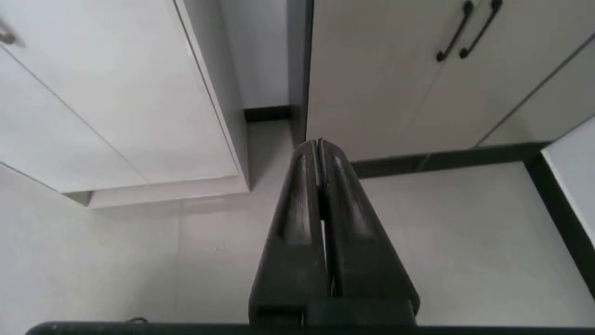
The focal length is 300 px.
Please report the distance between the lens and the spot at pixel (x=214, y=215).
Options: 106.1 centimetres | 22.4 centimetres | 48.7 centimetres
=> 106.1 centimetres
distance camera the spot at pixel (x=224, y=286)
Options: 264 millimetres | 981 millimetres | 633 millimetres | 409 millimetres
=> 981 millimetres
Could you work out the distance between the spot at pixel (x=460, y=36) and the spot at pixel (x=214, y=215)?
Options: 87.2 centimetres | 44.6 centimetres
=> 87.2 centimetres
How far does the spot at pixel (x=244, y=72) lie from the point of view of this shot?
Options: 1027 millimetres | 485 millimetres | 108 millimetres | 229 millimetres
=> 1027 millimetres
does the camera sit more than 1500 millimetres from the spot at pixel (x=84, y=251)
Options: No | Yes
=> No
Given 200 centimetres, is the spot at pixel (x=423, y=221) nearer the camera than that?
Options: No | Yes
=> Yes
